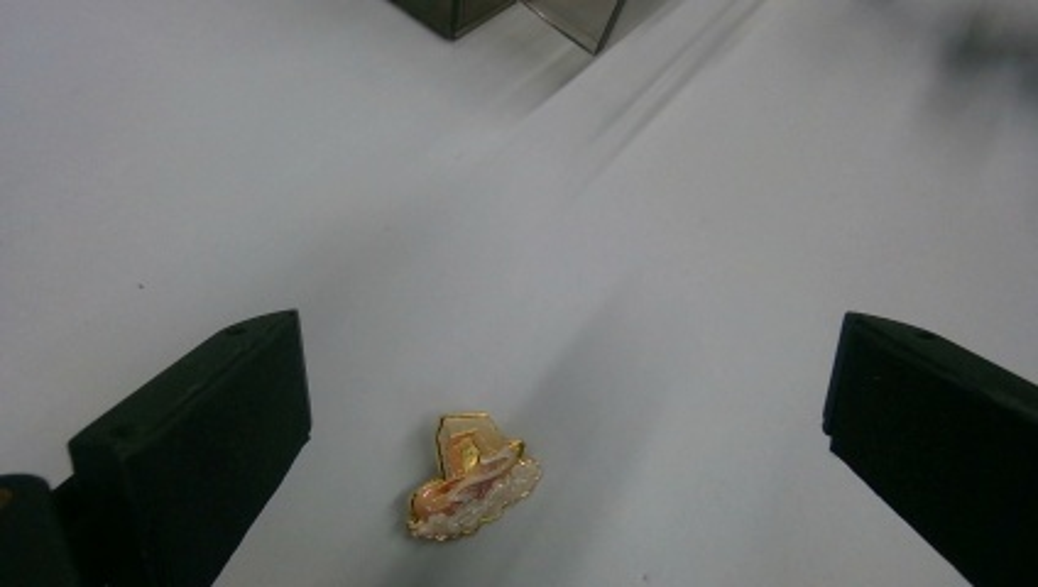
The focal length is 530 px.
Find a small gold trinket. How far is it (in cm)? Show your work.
Pixel: (488, 473)
Edge pixels: (456, 536), (498, 429)
Span in pixels = sqrt((498 - 456)**2 + (536 - 429)**2) = 115 px
Physical span ~ 3.1 cm
Depth = focal length * physical span / span in pixels = 530 * 3.1 / 115 = 14.3 cm
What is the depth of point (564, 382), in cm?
17.5
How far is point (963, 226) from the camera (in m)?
0.252
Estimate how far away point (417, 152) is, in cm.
20.6
